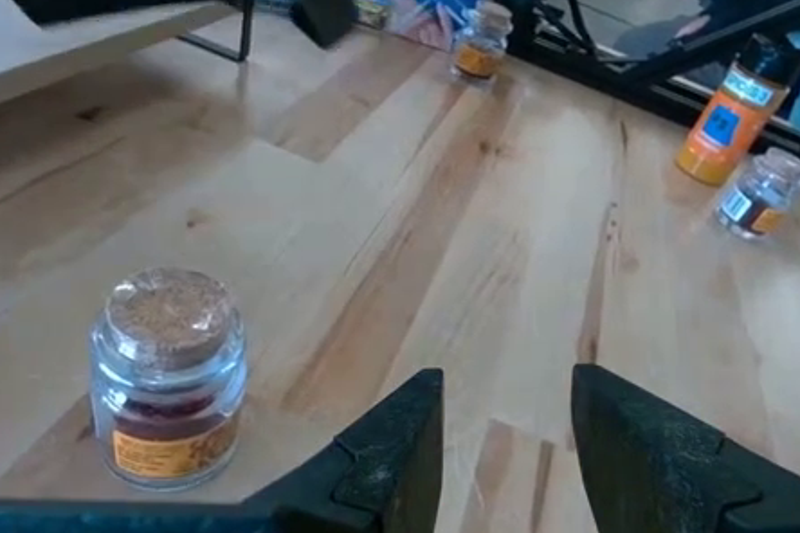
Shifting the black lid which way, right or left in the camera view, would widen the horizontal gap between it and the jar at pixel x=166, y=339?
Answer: right
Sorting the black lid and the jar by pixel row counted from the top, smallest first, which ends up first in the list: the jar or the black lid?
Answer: the black lid
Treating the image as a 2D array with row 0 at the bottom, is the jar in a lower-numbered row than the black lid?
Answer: yes
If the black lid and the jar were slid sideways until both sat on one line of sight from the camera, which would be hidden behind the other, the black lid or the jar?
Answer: the black lid
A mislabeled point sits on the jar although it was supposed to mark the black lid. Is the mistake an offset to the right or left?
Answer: left
